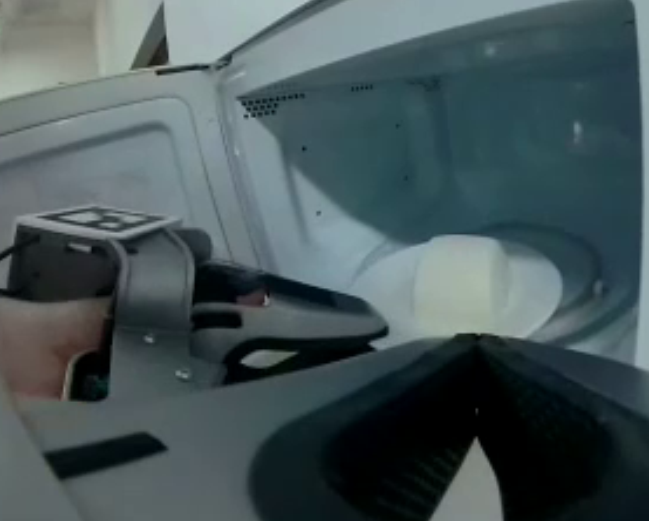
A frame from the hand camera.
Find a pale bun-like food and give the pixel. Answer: (458, 280)
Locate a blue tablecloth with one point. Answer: Blue tablecloth not visible
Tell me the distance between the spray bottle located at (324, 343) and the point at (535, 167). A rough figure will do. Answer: Spray bottle not found
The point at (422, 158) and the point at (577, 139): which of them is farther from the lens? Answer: The point at (422, 158)
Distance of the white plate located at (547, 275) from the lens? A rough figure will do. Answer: Roughly 21 cm
